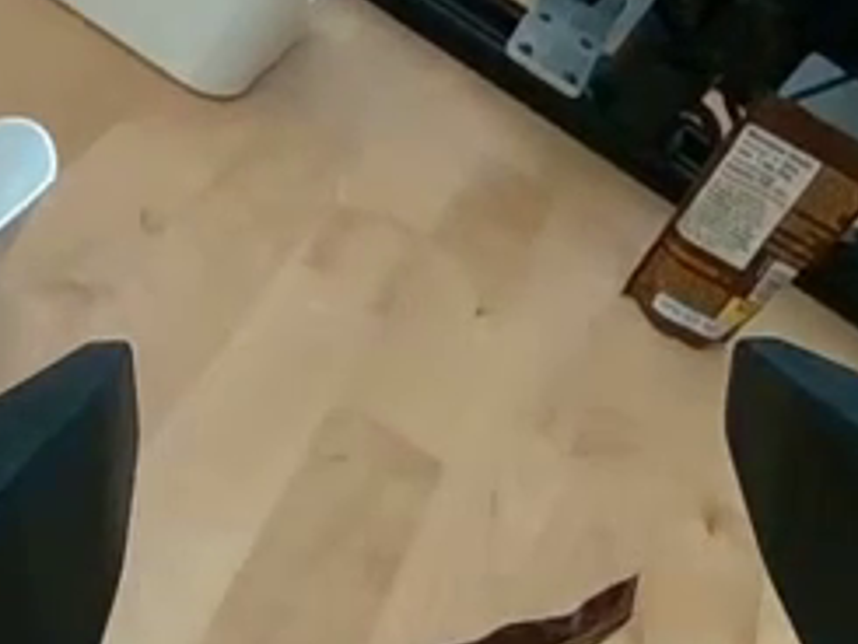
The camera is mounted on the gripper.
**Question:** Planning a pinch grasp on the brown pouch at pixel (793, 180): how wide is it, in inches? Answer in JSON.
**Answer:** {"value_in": 2.4}

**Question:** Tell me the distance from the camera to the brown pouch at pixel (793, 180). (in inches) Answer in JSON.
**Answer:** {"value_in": 19.6}

